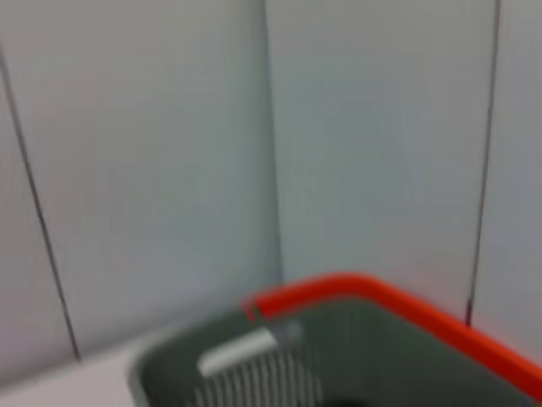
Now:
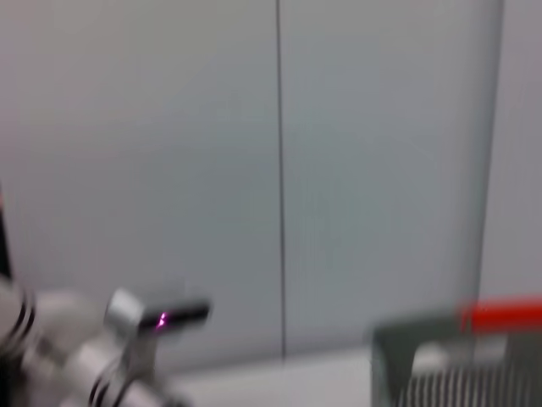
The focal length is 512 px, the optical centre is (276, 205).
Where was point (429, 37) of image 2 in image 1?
out of view
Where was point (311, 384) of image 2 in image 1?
[101, 396]
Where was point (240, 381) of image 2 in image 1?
out of view
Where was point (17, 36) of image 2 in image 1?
out of view
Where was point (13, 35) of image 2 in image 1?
out of view
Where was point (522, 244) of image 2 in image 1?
[313, 194]
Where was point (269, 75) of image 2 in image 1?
out of view
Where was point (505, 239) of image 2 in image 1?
[298, 188]
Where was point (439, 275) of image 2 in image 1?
[240, 231]
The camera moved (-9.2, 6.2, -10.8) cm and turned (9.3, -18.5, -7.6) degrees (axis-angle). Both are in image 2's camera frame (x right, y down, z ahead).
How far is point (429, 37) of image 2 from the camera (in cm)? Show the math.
Match in image 1: out of view, so can't triangulate
Estimated depth ≈ 77.5 cm
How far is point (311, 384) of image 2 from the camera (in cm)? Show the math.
Match in image 1: (101, 396)
Lens distortion: small
Corrected for the turn = (101, 396) rotated by (-9.3, 18.5, 7.6) degrees = (238, 467)
Parallax in y = 467 - 384 = 83 px
Pixels from centre = 467 - 205 = 262 px
Depth = (focal length * move down - pixels from centre * move ahead) / parallax = (512 * 6.2 - 262 * (-10.8)) / 83 = (3174.4 - (-2829.6)) / 83 = 6004 / 83 = 72.3 cm
